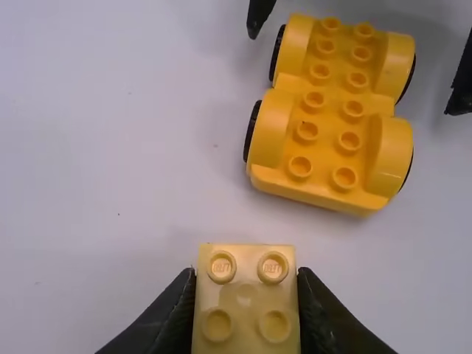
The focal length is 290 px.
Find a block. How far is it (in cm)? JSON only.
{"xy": [246, 298], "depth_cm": 8.8}
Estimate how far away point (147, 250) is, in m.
0.11
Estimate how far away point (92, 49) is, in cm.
16.0
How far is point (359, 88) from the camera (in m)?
0.12
